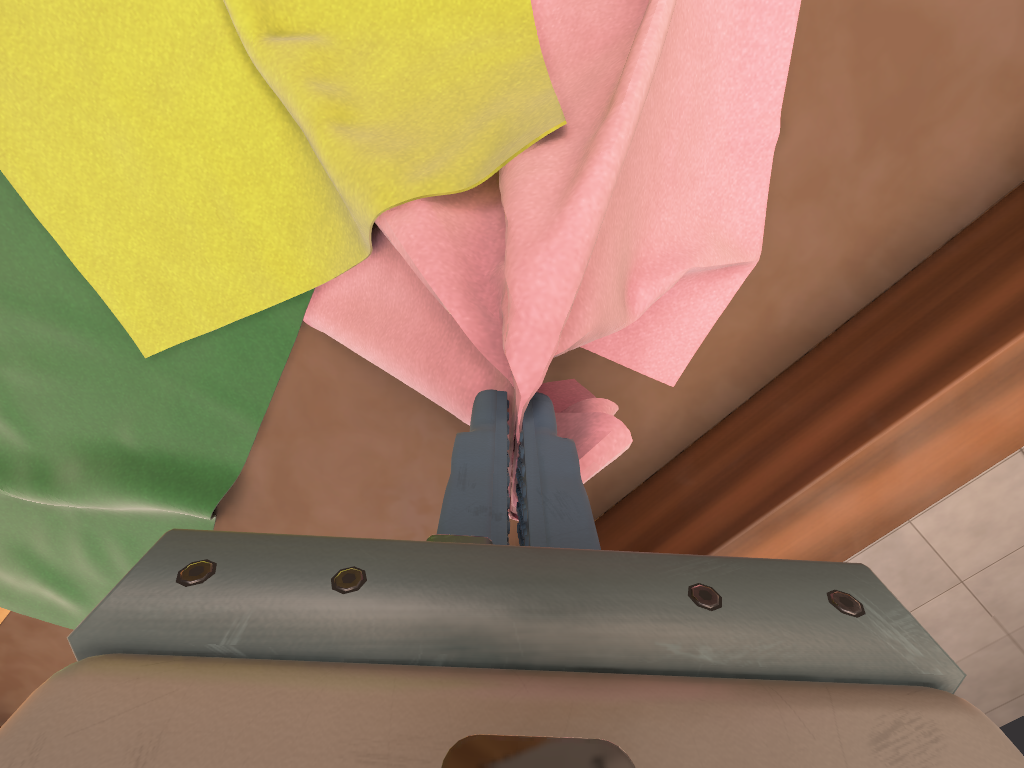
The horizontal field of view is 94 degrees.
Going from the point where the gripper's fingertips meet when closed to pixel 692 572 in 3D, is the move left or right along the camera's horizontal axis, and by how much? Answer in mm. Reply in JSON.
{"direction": "right", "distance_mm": 27}

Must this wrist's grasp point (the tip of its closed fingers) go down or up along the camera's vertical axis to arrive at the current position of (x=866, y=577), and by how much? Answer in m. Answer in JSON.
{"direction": "down", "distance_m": 0.019}

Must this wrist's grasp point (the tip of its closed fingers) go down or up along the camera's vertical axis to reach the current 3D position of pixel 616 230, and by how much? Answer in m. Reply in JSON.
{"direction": "up", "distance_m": 0.077}

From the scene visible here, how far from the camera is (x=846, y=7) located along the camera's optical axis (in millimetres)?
244

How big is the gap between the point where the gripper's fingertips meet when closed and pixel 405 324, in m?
0.096

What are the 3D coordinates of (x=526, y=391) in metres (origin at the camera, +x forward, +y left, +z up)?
(0.136, -0.004, -0.002)

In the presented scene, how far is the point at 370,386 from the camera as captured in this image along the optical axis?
1.054 feet

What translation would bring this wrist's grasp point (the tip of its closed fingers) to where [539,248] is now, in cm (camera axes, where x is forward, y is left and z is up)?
(-1.9, -0.8, 5.2)

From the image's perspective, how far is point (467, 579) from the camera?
0.068 metres

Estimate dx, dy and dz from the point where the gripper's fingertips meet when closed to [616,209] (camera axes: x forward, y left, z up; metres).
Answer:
(0.040, -0.044, 0.085)

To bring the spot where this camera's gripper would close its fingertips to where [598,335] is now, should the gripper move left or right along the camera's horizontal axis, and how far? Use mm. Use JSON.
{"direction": "right", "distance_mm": 34}

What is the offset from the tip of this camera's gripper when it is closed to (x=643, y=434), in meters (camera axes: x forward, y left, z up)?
(0.174, -0.092, -0.024)

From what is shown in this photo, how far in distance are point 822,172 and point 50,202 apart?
1.447ft

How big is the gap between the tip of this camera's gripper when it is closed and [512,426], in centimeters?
1.1

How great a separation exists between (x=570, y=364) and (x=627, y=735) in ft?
0.894

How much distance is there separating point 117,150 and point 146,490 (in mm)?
214

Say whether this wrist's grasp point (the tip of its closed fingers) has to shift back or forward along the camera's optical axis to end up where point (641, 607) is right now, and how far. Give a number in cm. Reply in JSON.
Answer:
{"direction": "back", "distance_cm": 9.7}

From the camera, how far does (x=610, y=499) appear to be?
358mm

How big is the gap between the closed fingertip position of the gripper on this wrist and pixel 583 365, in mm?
163

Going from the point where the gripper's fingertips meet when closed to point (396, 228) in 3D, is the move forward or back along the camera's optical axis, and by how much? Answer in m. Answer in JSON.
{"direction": "forward", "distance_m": 0.028}
